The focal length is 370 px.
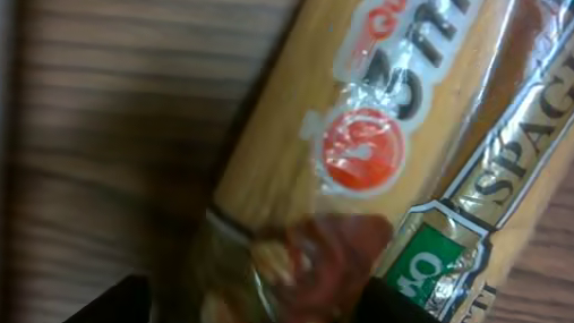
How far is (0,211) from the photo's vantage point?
0.330ft

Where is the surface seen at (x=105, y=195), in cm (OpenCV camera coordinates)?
(-5.4, 1.0, 10.6)

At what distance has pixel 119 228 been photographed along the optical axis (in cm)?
10.7

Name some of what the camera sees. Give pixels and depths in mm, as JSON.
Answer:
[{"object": "spaghetti pack", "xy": [385, 129], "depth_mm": 80}]

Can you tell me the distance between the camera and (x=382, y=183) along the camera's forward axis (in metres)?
0.081

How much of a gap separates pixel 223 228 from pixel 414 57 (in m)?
0.055

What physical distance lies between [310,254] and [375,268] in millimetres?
17

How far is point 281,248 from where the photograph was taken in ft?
0.254

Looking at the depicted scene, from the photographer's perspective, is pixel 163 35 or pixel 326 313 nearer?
pixel 326 313

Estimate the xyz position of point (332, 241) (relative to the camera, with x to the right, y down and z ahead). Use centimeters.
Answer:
(0.9, 1.7, 7.9)

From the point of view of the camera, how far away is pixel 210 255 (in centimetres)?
8.0

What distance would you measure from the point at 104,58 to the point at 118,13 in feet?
0.045

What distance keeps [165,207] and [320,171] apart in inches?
2.14

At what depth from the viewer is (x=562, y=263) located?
133mm

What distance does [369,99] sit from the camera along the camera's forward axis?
0.080m

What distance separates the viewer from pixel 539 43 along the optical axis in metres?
0.085
